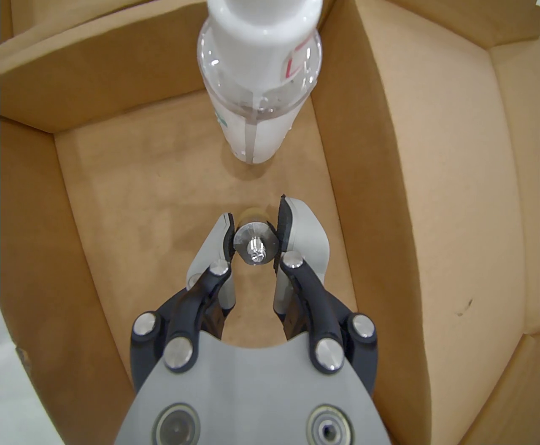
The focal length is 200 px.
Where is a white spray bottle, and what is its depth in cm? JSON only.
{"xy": [259, 51], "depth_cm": 4.8}
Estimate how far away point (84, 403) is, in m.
0.119
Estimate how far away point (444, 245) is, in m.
0.110
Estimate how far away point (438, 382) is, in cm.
11.0
